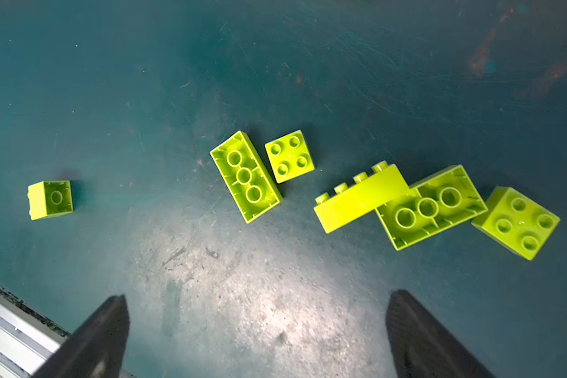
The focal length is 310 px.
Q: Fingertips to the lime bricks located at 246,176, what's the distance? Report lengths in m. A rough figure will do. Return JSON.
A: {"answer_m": 0.17}
